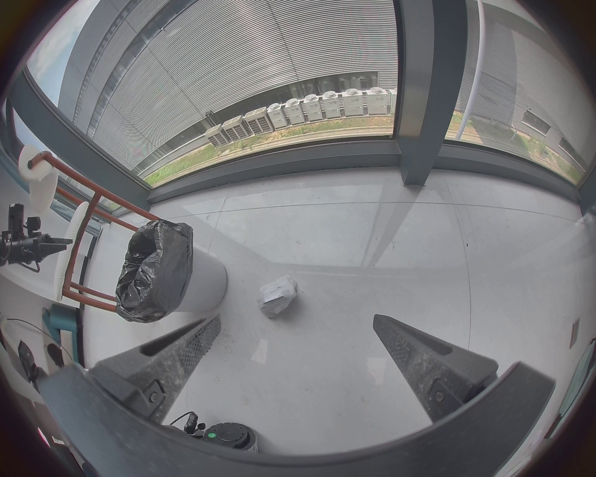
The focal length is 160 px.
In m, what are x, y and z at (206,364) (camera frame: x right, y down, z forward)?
(-0.286, 0.392, 0.382)

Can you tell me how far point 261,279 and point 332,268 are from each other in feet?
0.649

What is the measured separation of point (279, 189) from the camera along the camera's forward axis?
541 millimetres

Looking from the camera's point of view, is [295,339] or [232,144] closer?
[295,339]

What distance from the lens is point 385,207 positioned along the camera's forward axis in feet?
1.328

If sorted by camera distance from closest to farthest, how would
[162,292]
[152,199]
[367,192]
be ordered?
[162,292] → [367,192] → [152,199]

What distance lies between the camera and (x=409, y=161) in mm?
344

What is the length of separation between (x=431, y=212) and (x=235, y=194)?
667 mm

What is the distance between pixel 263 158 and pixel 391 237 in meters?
0.511

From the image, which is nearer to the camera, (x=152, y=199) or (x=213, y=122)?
(x=213, y=122)

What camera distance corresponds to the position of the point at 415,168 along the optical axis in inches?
13.45

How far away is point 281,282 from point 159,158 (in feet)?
2.890

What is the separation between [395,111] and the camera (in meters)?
0.340

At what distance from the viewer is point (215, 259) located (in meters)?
0.460

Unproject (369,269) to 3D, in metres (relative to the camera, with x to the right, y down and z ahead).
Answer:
(0.172, 0.071, 0.362)

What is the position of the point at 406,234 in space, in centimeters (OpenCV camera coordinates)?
(27.6, -1.1, 36.2)

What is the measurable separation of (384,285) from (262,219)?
0.401 meters

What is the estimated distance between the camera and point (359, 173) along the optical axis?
47.0 centimetres

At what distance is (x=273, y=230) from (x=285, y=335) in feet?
0.971

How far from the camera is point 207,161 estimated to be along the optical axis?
64.9cm

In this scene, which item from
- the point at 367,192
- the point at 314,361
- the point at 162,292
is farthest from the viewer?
the point at 367,192

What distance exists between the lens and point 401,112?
1.066 feet

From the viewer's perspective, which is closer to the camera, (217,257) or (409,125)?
(409,125)
